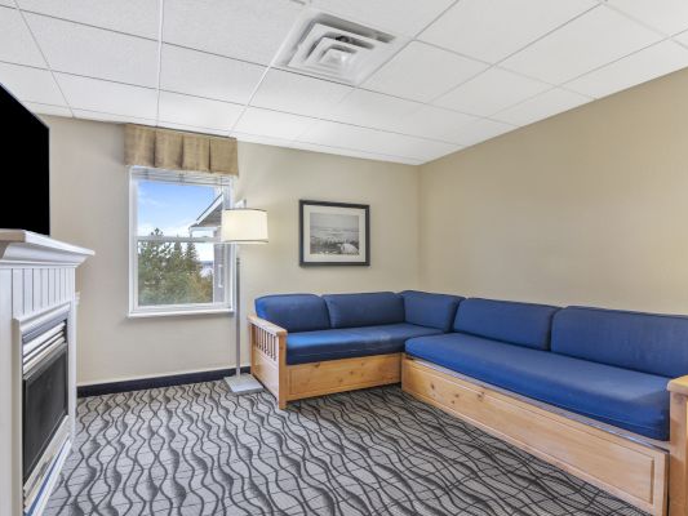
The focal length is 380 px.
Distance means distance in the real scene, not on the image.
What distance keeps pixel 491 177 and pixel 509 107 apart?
86 centimetres

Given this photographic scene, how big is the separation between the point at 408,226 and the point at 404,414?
2.43 metres

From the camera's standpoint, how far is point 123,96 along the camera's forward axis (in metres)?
2.70

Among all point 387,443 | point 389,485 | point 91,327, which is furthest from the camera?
point 91,327

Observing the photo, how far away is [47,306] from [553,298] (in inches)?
136

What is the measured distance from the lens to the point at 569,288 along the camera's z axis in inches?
121

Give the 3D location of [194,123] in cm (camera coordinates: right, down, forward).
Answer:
(-131, -118, 327)

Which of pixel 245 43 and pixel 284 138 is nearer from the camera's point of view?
pixel 245 43

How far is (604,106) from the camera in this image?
2.83 meters

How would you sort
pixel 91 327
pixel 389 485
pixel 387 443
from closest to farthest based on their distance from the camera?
1. pixel 389 485
2. pixel 387 443
3. pixel 91 327

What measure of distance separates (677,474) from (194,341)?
343 cm

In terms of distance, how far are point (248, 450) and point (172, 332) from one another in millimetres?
1613

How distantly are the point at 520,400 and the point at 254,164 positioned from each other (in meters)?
3.07

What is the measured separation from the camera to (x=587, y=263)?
2942 millimetres

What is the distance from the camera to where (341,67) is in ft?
7.90

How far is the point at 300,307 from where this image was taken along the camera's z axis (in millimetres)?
3581

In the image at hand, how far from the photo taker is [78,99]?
2.75m

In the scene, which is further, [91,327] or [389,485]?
[91,327]

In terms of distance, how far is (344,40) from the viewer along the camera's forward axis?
7.04 feet

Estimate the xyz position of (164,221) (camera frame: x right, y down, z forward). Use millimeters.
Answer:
(-1701, -349, 3536)

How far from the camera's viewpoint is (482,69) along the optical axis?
7.92ft

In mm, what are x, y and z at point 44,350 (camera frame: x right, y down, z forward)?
(-1439, 443, 1780)

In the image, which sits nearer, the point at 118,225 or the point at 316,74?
the point at 316,74
